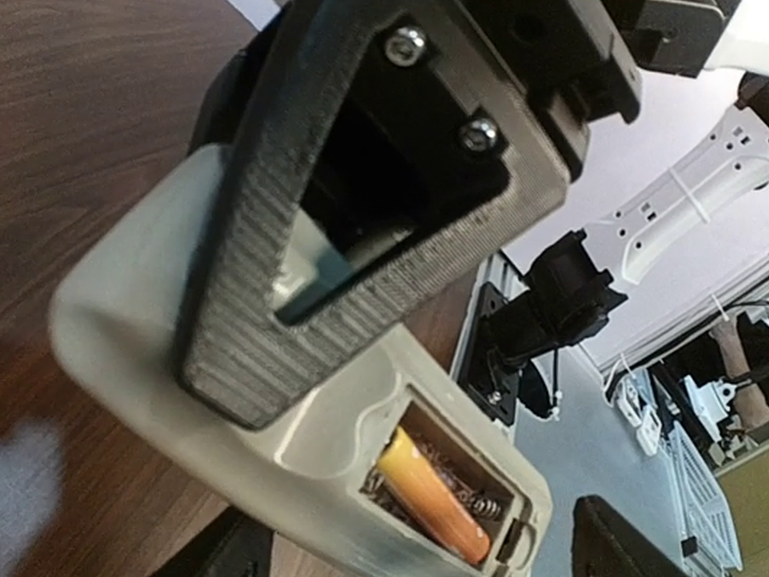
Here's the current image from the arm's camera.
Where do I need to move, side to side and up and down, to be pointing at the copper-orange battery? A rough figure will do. 1mm to the left, then 11mm up
